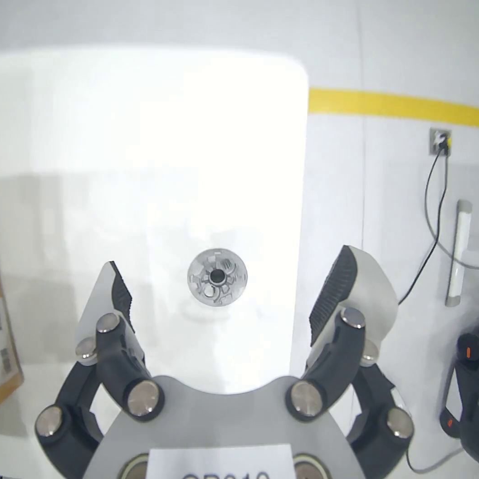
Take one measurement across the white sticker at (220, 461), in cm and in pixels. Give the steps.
True size ≈ 3.1 cm
Opposite edges: (148, 461), (292, 461)
Apparent size = 292 − 148 = 144 px
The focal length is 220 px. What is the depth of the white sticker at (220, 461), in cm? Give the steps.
Depth = focal length × true size / apparent size = 220 × 3.1 / 144 = 4.7 cm
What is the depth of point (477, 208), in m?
0.93
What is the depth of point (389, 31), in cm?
83.6
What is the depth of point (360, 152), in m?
0.81
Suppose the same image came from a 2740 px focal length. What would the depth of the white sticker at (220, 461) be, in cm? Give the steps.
Depth = focal length × true size / apparent size = 2740 × 3.1 / 144 = 59.0 cm
